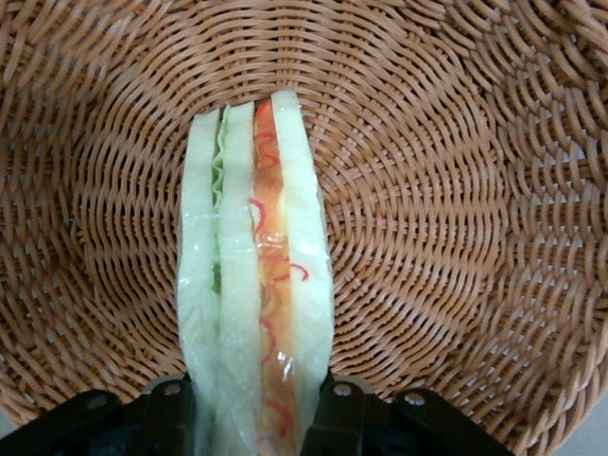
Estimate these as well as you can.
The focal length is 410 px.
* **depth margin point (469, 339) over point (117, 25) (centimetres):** 3.2
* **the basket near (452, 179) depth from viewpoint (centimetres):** 19.4
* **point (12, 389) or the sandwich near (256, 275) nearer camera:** sandwich near (256, 275)
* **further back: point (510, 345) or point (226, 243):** point (510, 345)
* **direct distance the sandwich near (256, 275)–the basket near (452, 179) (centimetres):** 11.4
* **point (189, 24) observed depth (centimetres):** 18.7
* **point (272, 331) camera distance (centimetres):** 12.2
